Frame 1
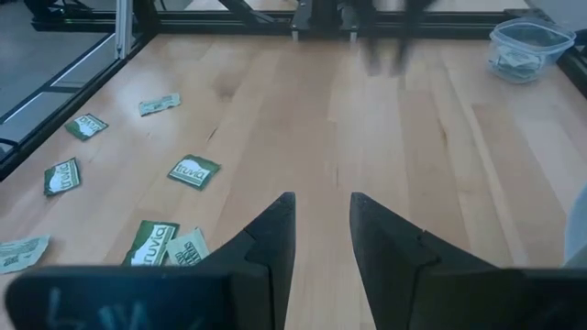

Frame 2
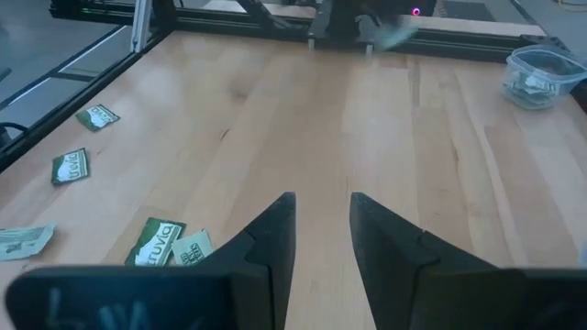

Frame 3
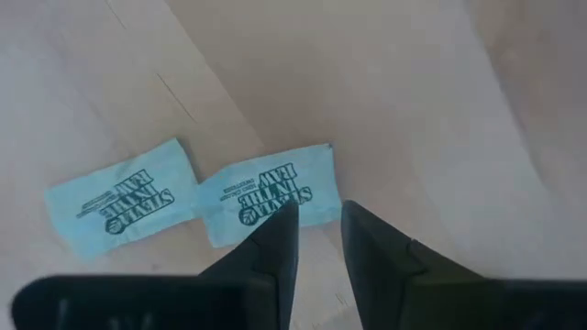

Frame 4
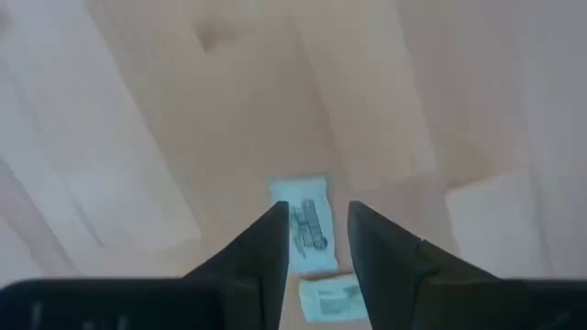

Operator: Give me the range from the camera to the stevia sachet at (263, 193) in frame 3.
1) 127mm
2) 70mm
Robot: 1
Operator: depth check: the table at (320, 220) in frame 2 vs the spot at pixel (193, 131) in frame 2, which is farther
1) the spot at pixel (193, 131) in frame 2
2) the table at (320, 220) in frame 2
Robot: 1
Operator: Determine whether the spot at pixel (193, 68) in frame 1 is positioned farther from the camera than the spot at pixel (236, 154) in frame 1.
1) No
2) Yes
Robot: 2
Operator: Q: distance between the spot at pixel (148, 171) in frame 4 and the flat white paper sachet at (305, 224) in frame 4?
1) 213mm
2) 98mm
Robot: 2
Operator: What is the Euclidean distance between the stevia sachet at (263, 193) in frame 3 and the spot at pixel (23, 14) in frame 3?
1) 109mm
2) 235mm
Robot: 1
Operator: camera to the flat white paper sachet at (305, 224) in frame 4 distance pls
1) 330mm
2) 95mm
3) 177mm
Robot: 3
